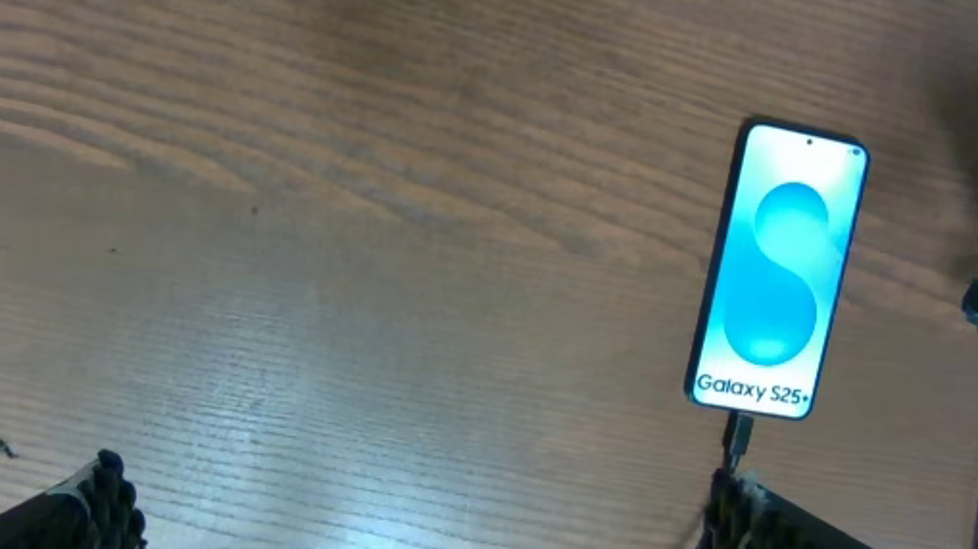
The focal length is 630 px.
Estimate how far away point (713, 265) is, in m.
0.341
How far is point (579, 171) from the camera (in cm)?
33.0
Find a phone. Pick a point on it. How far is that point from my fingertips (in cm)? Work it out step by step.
Where the fingertips would meet: pixel (418, 513), depth ≈ 9.5 cm
Phone: pixel (796, 183), depth ≈ 33.6 cm
Ahead = object depth - fingertip depth = 33.6 - 9.5 = 24.1 cm
Right of the fingertips ≈ 20.3 cm
Down from the fingertips ≈ -9.3 cm
Total distance = sqrt(ahead^2 + right^2 + down^2) = sqrt(24.1^2 + 20.3^2 + (-9.3)^2) = 32.9 cm
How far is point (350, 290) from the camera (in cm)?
32.2
